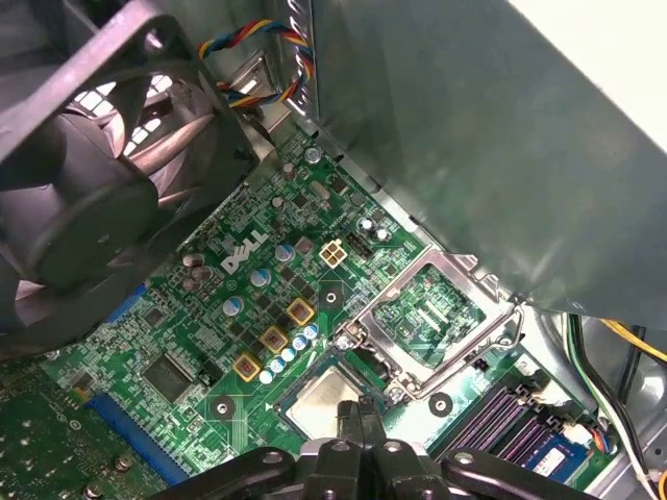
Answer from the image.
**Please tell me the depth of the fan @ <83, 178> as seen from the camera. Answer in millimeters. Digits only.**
91

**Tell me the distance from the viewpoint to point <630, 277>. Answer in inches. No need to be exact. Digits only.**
4

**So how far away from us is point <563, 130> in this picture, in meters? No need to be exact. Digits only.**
0.08

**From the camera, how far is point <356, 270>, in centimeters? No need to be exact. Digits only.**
20

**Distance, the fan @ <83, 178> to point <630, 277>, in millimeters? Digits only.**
129

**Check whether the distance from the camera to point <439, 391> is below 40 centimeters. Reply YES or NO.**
YES

